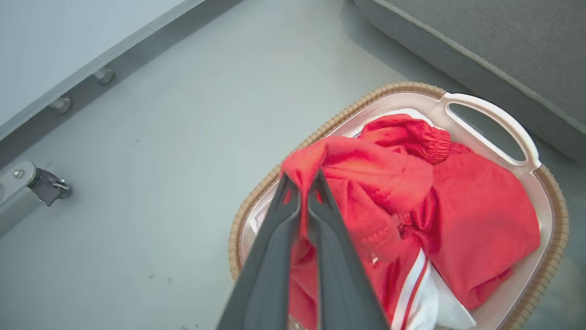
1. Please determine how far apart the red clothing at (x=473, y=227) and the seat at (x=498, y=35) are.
It's about 0.233 meters.
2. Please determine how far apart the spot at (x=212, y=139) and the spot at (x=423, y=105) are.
It's about 0.319 meters.
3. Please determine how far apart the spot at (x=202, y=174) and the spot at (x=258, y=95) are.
It's about 0.170 meters.
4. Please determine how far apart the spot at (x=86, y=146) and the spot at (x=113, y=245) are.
It's about 0.193 meters.
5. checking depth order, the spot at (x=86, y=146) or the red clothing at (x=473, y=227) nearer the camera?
Should be the red clothing at (x=473, y=227).
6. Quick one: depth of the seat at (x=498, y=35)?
That's 0.265 meters.
